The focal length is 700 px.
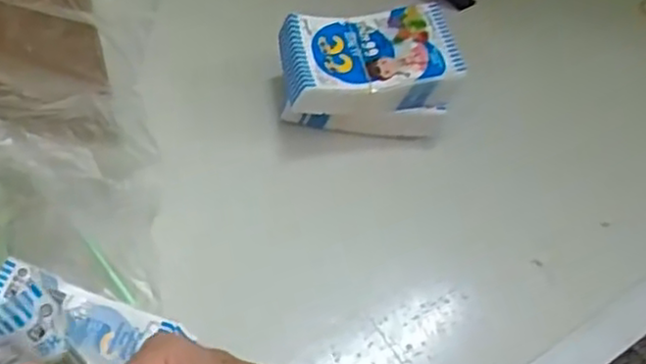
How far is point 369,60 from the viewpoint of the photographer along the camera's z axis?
47.3 cm

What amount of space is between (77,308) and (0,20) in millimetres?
160

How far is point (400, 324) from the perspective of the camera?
0.412 meters

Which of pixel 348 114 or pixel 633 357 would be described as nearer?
pixel 348 114

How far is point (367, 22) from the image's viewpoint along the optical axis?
0.494 metres

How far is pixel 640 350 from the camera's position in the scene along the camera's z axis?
3.748ft

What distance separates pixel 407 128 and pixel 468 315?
13.6cm

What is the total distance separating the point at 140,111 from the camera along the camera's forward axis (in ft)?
1.354

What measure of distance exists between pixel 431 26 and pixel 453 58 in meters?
0.031

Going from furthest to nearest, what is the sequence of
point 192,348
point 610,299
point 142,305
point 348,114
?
point 348,114, point 610,299, point 142,305, point 192,348

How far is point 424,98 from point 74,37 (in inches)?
8.84

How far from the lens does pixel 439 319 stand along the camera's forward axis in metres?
0.417

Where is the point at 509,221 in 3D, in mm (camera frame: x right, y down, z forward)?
(124, 27, 491)

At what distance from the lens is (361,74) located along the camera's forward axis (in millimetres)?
465

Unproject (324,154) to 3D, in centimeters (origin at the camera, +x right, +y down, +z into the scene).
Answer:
(0.1, -1.9, 49.7)

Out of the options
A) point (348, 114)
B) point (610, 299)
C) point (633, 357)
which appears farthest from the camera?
point (633, 357)

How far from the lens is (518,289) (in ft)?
1.430

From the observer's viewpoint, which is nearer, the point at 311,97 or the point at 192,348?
the point at 192,348

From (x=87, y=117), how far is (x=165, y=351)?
14.4 centimetres

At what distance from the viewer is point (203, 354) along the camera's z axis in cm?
29.4

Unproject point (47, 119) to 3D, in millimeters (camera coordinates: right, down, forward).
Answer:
(-142, -33, 350)

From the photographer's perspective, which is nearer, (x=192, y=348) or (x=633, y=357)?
(x=192, y=348)

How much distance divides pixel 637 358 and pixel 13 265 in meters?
1.029
